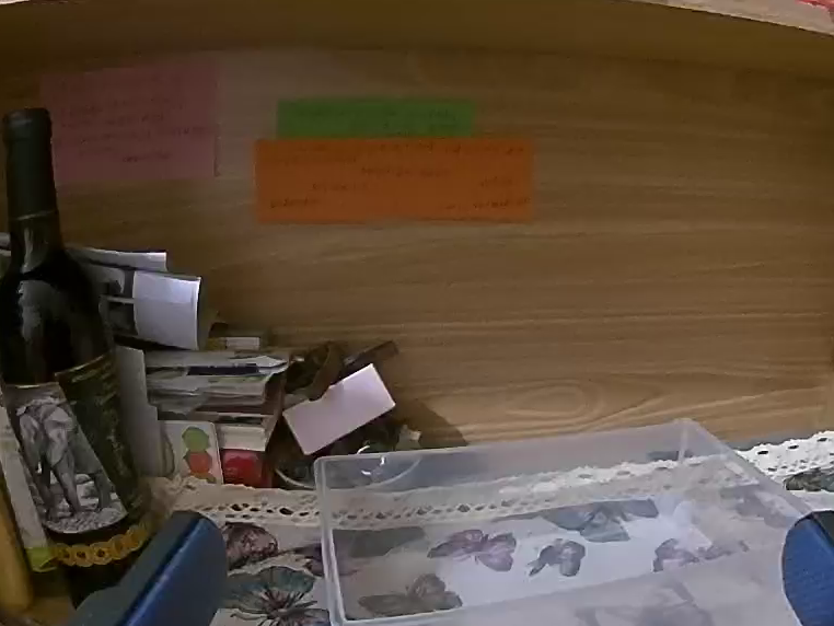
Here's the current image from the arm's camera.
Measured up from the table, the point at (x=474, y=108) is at 27.1 centimetres.
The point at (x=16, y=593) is 0.0 centimetres above the table.
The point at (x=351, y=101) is 27.5 centimetres above the table.
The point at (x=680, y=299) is 12.1 centimetres above the table.
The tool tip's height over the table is 19.1 centimetres.
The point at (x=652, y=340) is 8.6 centimetres above the table.
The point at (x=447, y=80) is 29.1 centimetres above the table.
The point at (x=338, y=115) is 26.5 centimetres above the table.
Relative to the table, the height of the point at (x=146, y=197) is 21.0 centimetres.
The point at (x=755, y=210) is 20.1 centimetres above the table.
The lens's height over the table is 26.3 centimetres.
